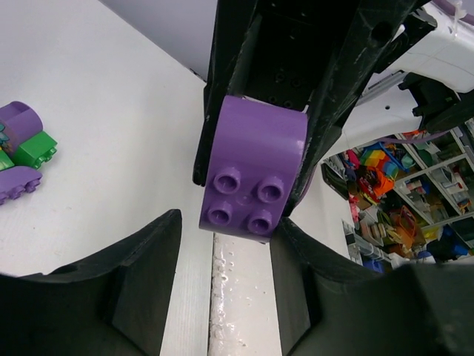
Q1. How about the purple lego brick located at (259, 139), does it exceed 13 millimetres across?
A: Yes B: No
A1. A

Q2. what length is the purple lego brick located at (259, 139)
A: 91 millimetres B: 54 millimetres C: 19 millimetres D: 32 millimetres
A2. B

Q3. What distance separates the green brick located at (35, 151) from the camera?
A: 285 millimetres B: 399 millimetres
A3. A

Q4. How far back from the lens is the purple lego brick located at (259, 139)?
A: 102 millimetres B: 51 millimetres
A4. A

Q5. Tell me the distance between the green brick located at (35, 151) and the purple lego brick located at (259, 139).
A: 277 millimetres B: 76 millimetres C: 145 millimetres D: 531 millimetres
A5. A

